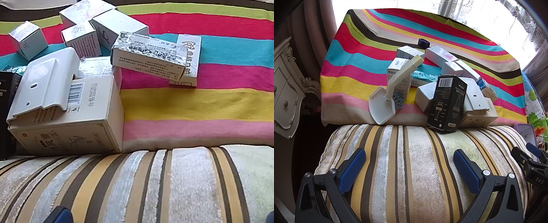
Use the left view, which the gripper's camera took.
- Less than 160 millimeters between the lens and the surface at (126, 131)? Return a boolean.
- False
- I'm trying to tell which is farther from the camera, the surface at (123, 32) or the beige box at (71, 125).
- The surface at (123, 32), it's more distant.
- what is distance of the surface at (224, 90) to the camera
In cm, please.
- 23.9 centimeters or so.
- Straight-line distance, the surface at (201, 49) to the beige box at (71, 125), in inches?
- Just about 7.8 inches.
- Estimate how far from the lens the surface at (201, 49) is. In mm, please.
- Somewhere near 288 millimeters.
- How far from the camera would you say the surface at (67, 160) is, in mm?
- Estimated at 181 millimeters.
